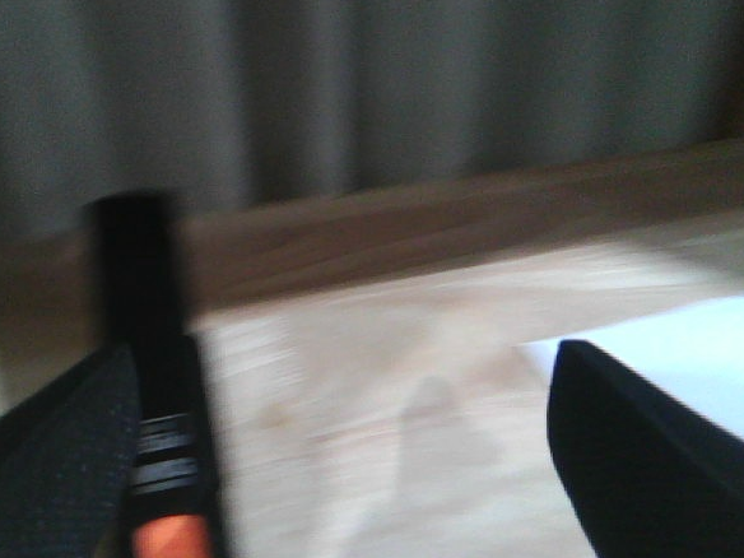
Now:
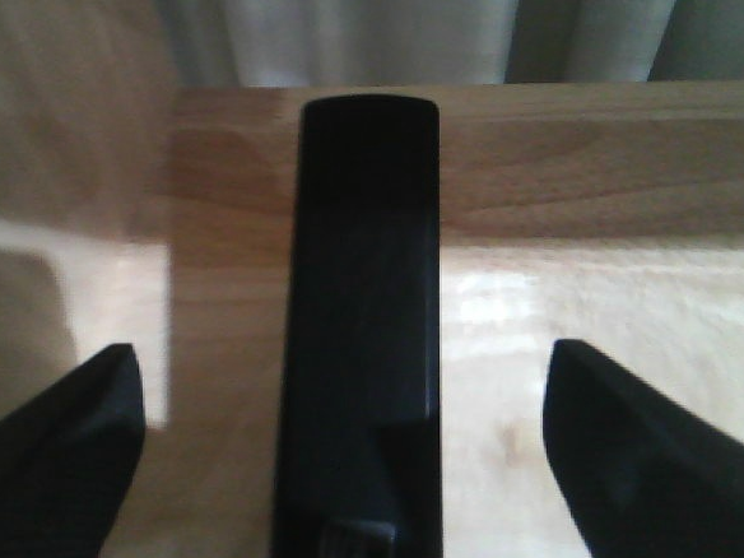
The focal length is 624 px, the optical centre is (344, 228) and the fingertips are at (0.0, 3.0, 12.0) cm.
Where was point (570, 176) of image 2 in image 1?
[286, 258]
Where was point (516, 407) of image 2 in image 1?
[274, 395]
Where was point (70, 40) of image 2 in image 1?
out of view
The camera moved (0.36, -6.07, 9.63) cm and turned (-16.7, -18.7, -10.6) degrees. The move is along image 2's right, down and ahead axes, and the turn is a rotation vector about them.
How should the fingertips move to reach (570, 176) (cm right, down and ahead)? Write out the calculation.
In image 1: (286, 258)
Lens distortion: small
With the camera's turn undone = (286, 258) rotated by (16.7, 18.7, 10.6) degrees = (507, 79)
Shift in y = 79 − 176 = -97 px
Pixels from centre = 79 − 228 = -149 px
Depth = (focal length × move down − pixels from centre × move ahead) ÷ shift = (624 × (-6.07) − (-149) × 9.63) ÷ (-97) = (-3787.68 − (-1434.87)) ÷ (-97) = -2352.81 ÷ (-97) = 24.3 cm
Right of the camera = (x − centre x) × depth ÷ focal length = (570 − 344) × 24.3 ÷ 624 = 8.8 cm
Down from the camera = (y − centre y) × depth ÷ focal length = (176 − 228) × 24.3 ÷ 624 = -2.0 cm
From the fingertips = (right, down, depth) − fingertips = (8.8, -2.0, 24.3) − (0.0, 3.0, 12.0) = (8.8, -5.0, 12.3) cm
Would closing now pinch that exact spot? no
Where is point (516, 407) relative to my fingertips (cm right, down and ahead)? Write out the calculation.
In image 1: (274, 395)
Lens distortion: small
With the camera's turn undone = (274, 395) rotated by (16.7, 18.7, 10.6) degrees = (467, 213)
Shift in y = 213 − 407 = -194 px
Pixels from centre = 213 − 228 = -15 px
Depth = (focal length × move down − pixels from centre × move ahead) ÷ shift = (624 × (-6.07) − (-15) × 9.63) ÷ (-194) = (-3787.68 − (-144.45)) ÷ (-194) = -3643.23 ÷ (-194) = 18.8 cm
Right of the camera = (x − centre x) × depth ÷ focal length = (516 − 344) × 18.8 ÷ 624 = 5.2 cm
Down from the camera = (y − centre y) × depth ÷ focal length = (407 − 228) × 18.8 ÷ 624 = 5.4 cm
From the fingertips = (right, down, depth) − fingertips = (5.2, 5.4, 18.8) − (0.0, 3.0, 12.0) = (5.2, 2.4, 6.8) cm
Would closing now pinch that exact spot? no
